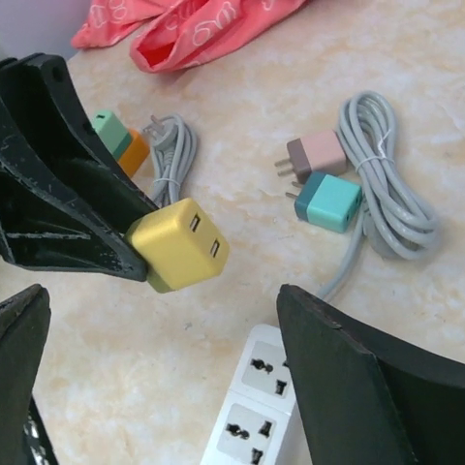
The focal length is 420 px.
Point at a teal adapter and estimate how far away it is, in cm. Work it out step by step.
Pixel: (112, 133)
Edges: (97, 112), (125, 149)
Span in pixels = sqrt((125 - 97)^2 + (149 - 112)^2) = 46 px
Physical span: about 5.0 cm
Distance = focal length * physical span / span in pixels = 420 * 5.0 / 46 = 45.7 cm
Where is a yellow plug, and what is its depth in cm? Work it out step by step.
Pixel: (175, 237)
Edges: (160, 210), (197, 281)
Span in pixels = sqrt((197 - 160)^2 + (281 - 210)^2) = 80 px
Physical span: about 4.1 cm
Distance = focal length * physical span / span in pixels = 420 * 4.1 / 80 = 21.5 cm
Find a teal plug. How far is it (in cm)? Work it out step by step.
Pixel: (326, 202)
Edges: (300, 192), (356, 211)
Span in pixels = sqrt((356 - 300)^2 + (211 - 192)^2) = 59 px
Physical span: about 4.8 cm
Distance = focal length * physical span / span in pixels = 420 * 4.8 / 59 = 34.2 cm
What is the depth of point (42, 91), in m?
0.22
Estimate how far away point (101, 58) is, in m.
0.65
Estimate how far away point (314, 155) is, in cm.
38.3
